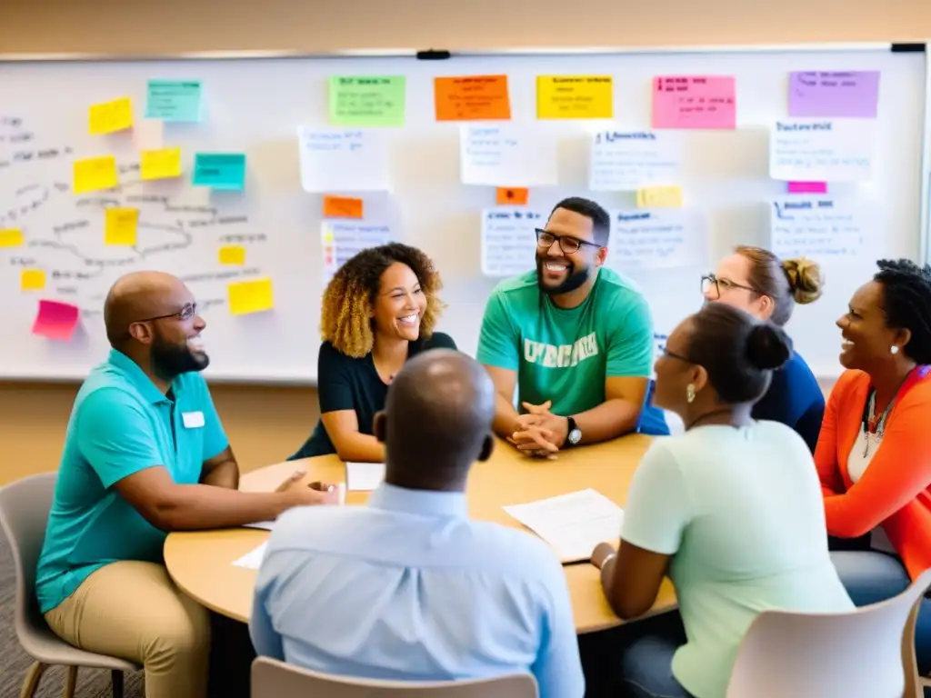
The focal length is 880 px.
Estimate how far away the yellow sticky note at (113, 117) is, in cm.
352.0
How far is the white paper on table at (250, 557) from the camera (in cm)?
176.0
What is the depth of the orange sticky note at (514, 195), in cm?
338.9
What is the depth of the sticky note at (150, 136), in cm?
351.6
